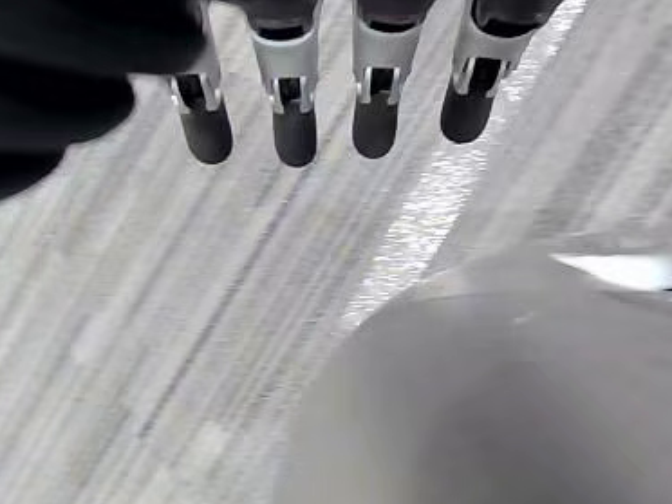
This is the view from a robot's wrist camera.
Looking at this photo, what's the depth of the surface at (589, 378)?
21.2 cm

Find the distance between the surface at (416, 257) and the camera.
63.4 cm

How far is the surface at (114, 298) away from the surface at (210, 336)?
15.6 cm

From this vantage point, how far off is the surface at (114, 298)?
72.9 cm

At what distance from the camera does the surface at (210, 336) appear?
68.9 cm

